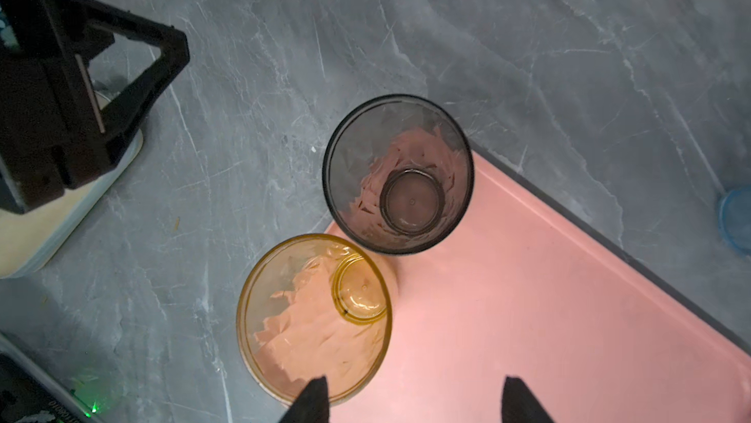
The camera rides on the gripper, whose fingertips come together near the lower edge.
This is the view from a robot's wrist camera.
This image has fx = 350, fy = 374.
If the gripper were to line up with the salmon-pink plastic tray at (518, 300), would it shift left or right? For the salmon-pink plastic tray at (518, 300), it's right.
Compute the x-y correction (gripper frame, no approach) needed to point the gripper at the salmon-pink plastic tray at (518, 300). Shift 3.9 inches right and 4.9 inches down.
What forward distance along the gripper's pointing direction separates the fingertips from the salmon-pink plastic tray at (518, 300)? 7.0 inches.
